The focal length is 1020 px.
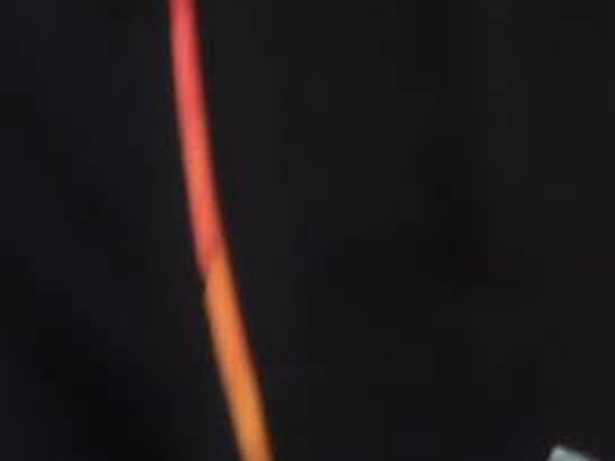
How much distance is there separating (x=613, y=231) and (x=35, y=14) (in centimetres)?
12.0

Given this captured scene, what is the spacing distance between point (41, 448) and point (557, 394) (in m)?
0.10

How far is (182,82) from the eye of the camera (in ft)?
0.53

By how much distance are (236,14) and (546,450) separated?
0.10 m

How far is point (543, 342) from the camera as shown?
200 millimetres

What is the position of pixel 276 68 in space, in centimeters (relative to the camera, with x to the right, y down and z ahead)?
(-0.5, -2.7, 17.0)

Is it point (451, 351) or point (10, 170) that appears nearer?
point (10, 170)

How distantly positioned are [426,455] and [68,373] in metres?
0.07

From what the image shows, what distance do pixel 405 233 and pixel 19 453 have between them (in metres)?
0.07

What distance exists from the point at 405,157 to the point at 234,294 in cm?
4.0

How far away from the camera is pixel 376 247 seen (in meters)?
0.18

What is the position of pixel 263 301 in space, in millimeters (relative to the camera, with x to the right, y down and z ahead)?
(-7, 12, 172)

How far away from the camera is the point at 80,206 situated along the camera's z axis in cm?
15.4

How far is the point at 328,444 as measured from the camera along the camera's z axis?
180 millimetres

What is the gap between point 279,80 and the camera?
0.17 m

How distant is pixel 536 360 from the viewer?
7.86 inches

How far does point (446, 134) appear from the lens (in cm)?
18.5

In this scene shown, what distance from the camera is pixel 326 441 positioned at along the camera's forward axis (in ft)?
0.59

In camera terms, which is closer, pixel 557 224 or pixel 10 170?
pixel 10 170

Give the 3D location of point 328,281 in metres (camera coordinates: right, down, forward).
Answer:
(0.004, 0.009, 0.177)
